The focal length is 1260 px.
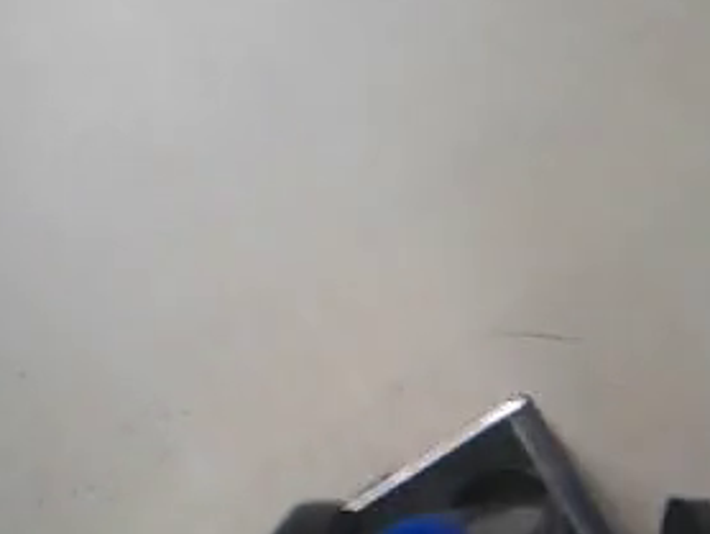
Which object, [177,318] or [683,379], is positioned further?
[177,318]

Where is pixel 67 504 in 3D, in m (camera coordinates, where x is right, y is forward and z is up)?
(-0.070, 0.323, -0.058)

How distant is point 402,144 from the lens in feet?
1.070

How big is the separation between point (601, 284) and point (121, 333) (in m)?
0.122

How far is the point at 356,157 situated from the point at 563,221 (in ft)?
0.185

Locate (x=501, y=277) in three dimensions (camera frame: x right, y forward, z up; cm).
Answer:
(3.7, 31.3, -0.3)

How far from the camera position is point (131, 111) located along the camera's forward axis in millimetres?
344

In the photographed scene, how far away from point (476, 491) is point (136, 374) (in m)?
0.133

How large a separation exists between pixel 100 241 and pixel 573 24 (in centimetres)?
13.5

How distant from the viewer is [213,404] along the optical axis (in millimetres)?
321

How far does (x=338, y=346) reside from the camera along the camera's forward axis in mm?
318

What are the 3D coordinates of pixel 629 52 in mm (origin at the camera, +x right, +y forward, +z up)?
(71, 319, 55)

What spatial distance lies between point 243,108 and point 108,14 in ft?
0.157

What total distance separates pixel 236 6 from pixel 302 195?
5.7 centimetres

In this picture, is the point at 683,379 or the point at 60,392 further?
the point at 60,392

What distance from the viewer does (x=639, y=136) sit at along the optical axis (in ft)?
1.027

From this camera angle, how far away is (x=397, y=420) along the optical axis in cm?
31.0

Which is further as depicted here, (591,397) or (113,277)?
(113,277)

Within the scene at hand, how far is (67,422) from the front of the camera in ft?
1.077

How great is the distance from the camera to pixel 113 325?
0.332 meters

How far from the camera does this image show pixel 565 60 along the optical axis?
322 mm
